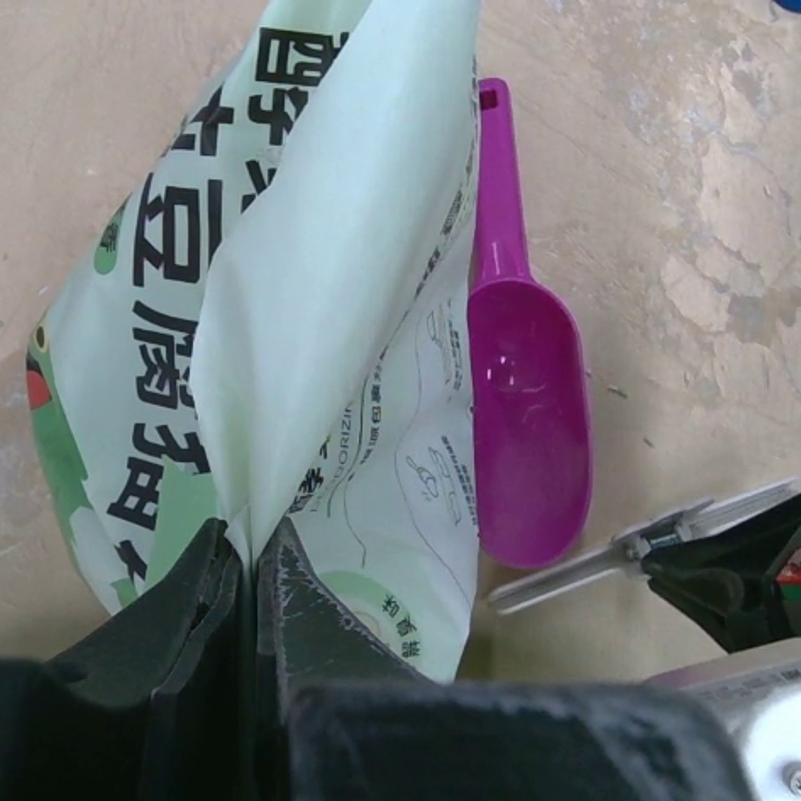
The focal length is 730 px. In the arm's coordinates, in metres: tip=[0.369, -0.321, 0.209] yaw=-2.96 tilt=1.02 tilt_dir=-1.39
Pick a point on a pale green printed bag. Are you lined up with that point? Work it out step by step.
Pale green printed bag: pixel (325, 341)
Going straight down, the gripper lands at: (266, 547)
Gap right in the image ≈ 0.014 m
Gap up in the image ≈ 0.035 m
Image right, in the arm's axes = (cos(yaw), sin(yaw)) = (cos(-2.96), sin(-2.96)) = (-0.984, -0.181)
Image up, in the arm's axes = (-sin(yaw), cos(yaw)) = (0.181, -0.984)
Move = gap right × image right + gap up × image up = 0.014 × (-0.984, -0.181) + 0.035 × (0.181, -0.984) = (-0.007, -0.037) m
New position = tip + move = (0.369, -0.321) + (-0.007, -0.037) = (0.362, -0.358) m
Length of the move = √((-0.007)² + (-0.037)²) = 0.038 m
Lined up (within 0.02 m)? 0.038 ≥ 0.02, so no
